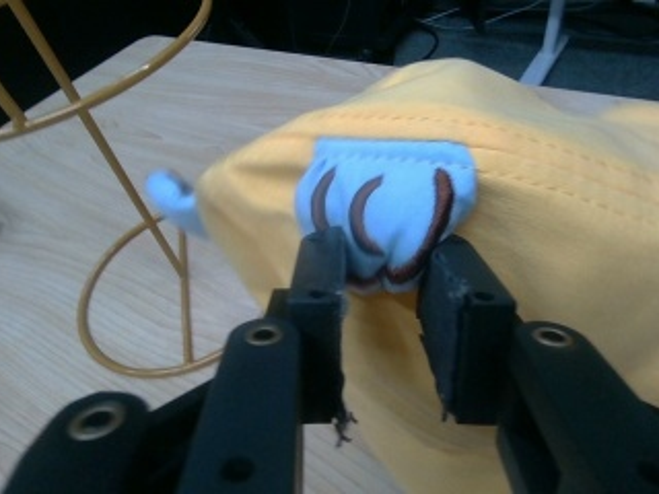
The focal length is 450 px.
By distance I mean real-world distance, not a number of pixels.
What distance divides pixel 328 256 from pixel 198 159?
377 mm

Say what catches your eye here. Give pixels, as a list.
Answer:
- yellow cap (581, 256)

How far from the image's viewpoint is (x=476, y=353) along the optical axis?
0.247 feet

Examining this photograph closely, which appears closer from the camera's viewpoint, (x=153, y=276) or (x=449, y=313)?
(x=449, y=313)

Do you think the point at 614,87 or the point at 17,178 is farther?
the point at 614,87

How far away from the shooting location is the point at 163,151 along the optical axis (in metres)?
0.453

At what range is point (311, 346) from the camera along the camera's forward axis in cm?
7.5

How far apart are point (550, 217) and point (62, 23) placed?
1.029 meters

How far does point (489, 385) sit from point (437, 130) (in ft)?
0.211

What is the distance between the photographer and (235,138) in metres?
0.447

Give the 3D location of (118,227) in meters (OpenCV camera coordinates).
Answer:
(-0.182, -0.017, 0.388)

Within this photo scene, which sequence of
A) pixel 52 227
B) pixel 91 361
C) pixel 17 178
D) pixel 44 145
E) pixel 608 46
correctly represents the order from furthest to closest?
pixel 608 46, pixel 44 145, pixel 17 178, pixel 52 227, pixel 91 361

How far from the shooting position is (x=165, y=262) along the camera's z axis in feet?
1.145

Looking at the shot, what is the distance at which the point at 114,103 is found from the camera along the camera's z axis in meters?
0.540

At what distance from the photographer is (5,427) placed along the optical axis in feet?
0.914

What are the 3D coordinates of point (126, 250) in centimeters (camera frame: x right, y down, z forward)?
(-16.5, 0.2, 36.6)

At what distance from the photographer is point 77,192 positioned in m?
0.433

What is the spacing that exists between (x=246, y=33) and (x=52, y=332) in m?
1.420
